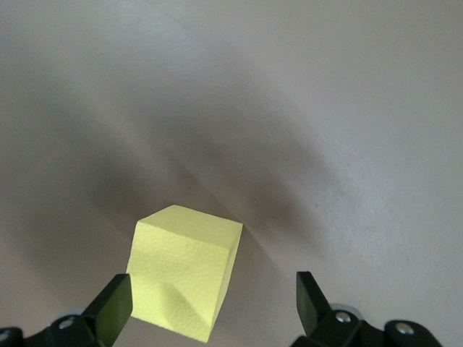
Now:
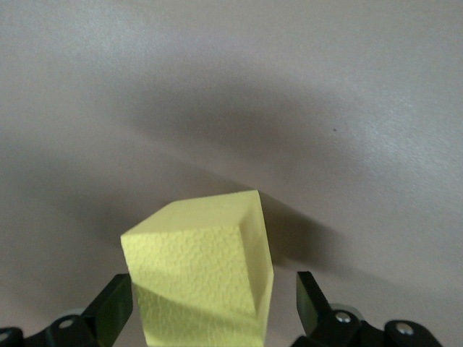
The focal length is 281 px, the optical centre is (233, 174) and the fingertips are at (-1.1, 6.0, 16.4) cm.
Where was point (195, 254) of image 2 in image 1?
[188, 257]
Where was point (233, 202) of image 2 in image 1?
[224, 226]
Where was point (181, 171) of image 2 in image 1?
[182, 179]
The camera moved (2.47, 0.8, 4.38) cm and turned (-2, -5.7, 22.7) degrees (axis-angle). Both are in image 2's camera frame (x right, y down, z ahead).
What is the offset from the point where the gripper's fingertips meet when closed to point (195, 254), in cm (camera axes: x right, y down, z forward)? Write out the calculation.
Match in image 1: (188, 257)
Lens distortion: small
Without the rotation = (188, 257) rotated by (2, 5.7, -22.7) degrees = (249, 252)
Shift in x = 249 - 195 = 54 px
Pixels from centre = 249 - 233 = 16 px
Depth = (focal length * move right - pixels from centre * move ahead) / shift = (281 * 2.47 - 16 * 4.38) / 54 = (694.07 - 70.08) / 54 = 623.99 / 54 = 11.6 cm
Right of the camera = (x - centre x) * depth / focal length = (195 - 233) * 11.6 / 281 = -1.6 cm
Down from the camera = (y - centre y) * depth / focal length = (254 - 174) * 11.6 / 281 = 3.3 cm
From the fingertips = (right, down, depth) - fingertips = (-1.6, 3.3, 11.6) - (-1.1, 6.0, 16.4) = (-0.5, -2.7, -4.8) cm
Is that point where the fingertips would close? no
